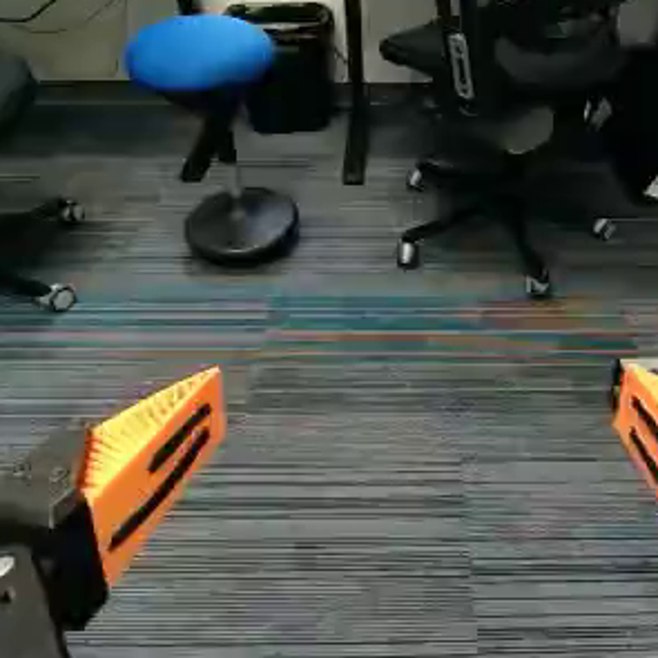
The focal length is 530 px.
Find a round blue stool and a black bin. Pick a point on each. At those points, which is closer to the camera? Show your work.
Round blue stool: at (201, 61), depth ≈ 107.4 cm
Black bin: at (291, 99), depth ≈ 196.0 cm
Comparison: 107.4 < 196.0
Closer: round blue stool
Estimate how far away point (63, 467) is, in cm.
12.5
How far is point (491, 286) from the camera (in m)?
1.419
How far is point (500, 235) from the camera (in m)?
1.582
